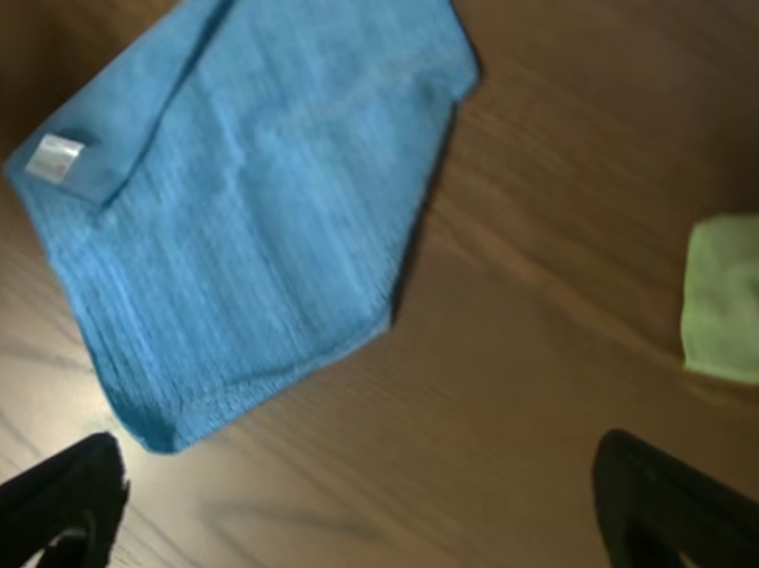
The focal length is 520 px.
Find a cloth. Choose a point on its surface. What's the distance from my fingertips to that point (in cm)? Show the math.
Where the fingertips would meet: pixel (349, 472), depth ≈ 9.5 cm
Cloth: pixel (223, 219), depth ≈ 33.3 cm
Ahead = object depth - fingertip depth = 33.3 - 9.5 = 23.8 cm
Right of the fingertips ≈ -8.2 cm
Down from the fingertips ≈ -7.6 cm
Distance = √(ahead² + right² + down²) = √(23.8² + (-8.2)² + (-7.6)²) = 26.3 cm
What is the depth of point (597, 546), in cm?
32.7
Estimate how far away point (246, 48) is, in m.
0.33
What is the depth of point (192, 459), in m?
0.33
